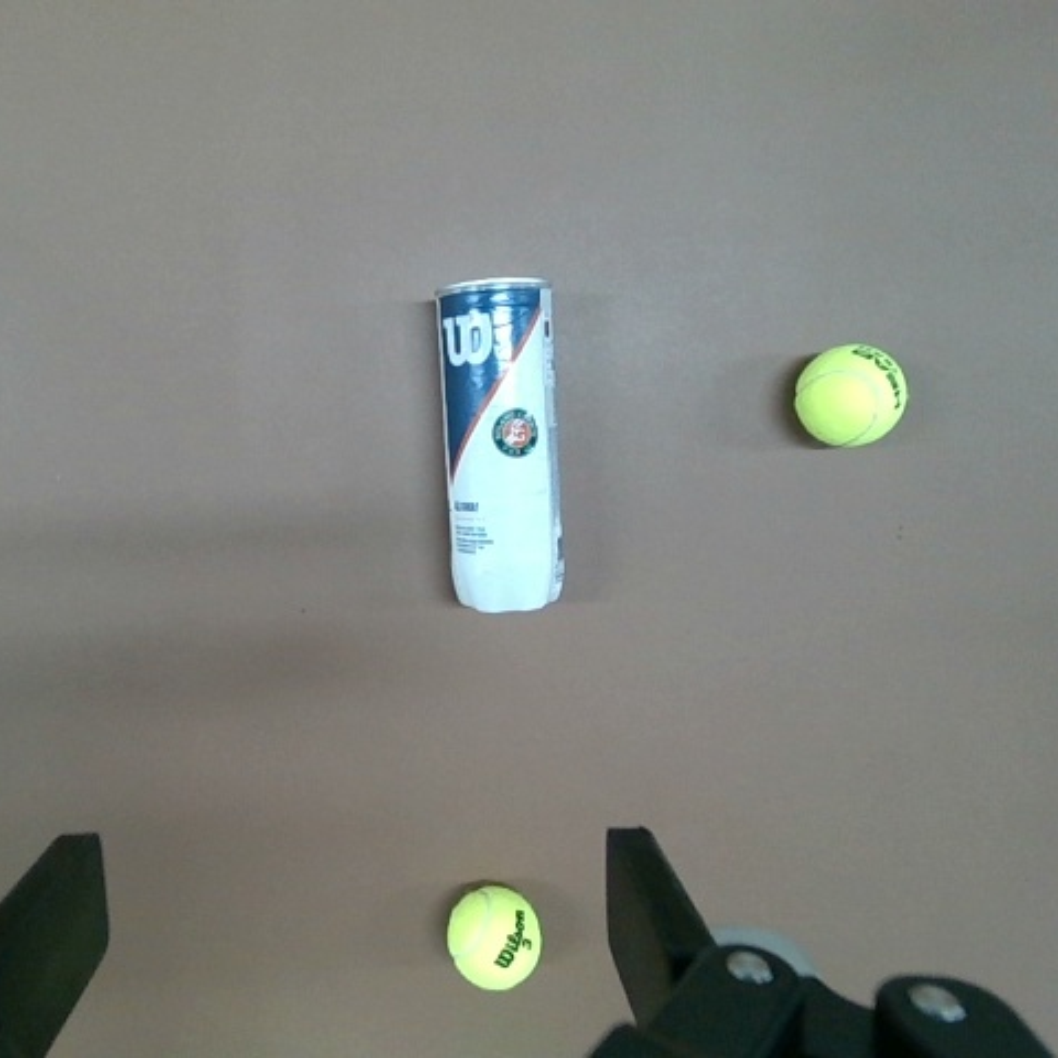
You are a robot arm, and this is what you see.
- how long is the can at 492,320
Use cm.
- 20.5 centimetres or so.
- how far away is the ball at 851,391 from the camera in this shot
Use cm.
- Around 54.0 centimetres.
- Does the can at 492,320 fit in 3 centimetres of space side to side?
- No
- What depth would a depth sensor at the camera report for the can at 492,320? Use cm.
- The camera is 51.5 centimetres from the can at 492,320.
